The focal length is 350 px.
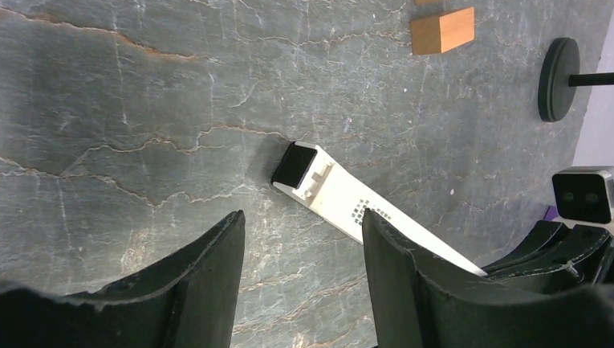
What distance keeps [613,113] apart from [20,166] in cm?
89.3

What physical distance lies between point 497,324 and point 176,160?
0.480ft

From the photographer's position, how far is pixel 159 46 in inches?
5.83

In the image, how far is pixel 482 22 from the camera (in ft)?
1.073

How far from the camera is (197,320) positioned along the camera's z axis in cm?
7.9

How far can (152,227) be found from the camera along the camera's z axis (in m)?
0.160

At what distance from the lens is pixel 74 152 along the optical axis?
135 millimetres

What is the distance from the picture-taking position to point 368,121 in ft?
0.806

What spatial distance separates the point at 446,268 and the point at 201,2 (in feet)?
0.485

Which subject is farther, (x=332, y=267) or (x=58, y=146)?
(x=332, y=267)

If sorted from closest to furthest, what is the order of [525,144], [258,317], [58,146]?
1. [58,146]
2. [258,317]
3. [525,144]

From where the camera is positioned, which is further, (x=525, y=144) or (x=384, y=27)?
(x=525, y=144)

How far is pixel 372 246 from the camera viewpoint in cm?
12.5

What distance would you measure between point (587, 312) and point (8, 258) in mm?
169

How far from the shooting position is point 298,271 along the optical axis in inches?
8.98

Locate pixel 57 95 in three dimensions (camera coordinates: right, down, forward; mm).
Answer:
(-93, -29, 128)

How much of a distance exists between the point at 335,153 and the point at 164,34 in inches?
4.84

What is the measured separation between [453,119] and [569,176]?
104 mm

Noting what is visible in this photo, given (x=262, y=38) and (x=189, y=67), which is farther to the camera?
(x=262, y=38)

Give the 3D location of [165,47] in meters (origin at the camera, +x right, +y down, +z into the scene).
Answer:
(-0.061, -0.055, 0.150)

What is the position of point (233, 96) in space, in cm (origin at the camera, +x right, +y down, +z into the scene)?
(-3.7, -3.9, 17.5)

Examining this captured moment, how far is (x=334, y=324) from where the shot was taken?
263 millimetres

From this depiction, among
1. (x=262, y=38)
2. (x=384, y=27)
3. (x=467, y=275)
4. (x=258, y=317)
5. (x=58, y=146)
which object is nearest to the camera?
(x=467, y=275)
